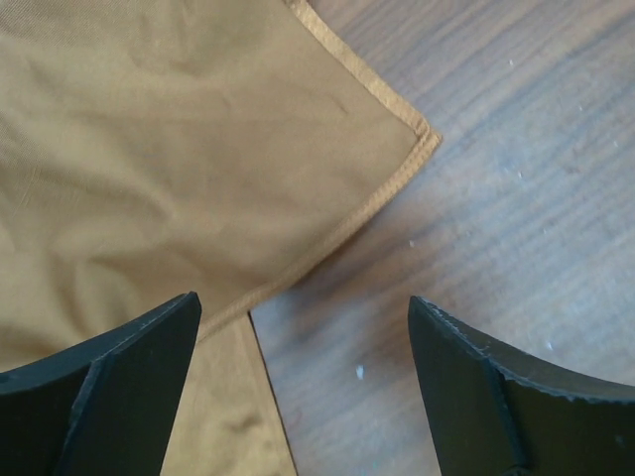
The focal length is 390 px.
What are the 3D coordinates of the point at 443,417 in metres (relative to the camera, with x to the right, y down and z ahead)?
(0.034, 0.050, 0.109)

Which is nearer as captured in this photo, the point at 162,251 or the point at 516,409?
the point at 516,409

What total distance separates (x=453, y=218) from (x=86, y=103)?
0.211m

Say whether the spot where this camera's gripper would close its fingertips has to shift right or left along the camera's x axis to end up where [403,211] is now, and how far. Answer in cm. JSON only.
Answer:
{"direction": "right", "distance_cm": 4.6}

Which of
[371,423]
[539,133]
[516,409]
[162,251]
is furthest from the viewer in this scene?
[162,251]

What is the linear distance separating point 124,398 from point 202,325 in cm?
11.8

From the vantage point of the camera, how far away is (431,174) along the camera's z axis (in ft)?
0.595

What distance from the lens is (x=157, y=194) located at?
0.698ft

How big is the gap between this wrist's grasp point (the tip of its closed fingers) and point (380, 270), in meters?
0.054

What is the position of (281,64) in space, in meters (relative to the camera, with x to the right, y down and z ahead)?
(-0.022, -0.089, 0.195)

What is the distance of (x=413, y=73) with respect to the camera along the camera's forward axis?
0.181 metres

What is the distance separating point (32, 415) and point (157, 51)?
202mm

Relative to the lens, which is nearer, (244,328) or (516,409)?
(516,409)

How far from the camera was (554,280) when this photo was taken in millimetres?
172

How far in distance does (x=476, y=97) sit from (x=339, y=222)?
0.280 feet

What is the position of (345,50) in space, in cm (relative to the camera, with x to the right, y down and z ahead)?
(1.1, -9.3, 18.7)

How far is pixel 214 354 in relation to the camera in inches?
8.20

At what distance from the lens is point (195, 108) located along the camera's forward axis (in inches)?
8.10

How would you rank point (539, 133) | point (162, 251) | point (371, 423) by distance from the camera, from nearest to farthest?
point (539, 133)
point (371, 423)
point (162, 251)

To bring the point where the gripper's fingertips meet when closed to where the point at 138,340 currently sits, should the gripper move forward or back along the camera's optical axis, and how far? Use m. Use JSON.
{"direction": "back", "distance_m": 0.049}

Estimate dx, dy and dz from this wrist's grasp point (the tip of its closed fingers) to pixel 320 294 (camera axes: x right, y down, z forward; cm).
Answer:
(0.7, 0.2, 4.7)

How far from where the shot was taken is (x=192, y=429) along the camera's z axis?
0.699 ft

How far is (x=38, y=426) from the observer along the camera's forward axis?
0.064 metres

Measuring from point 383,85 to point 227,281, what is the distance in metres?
0.126

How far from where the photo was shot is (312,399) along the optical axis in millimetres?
198

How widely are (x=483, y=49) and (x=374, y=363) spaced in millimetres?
156

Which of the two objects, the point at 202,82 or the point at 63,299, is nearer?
the point at 202,82
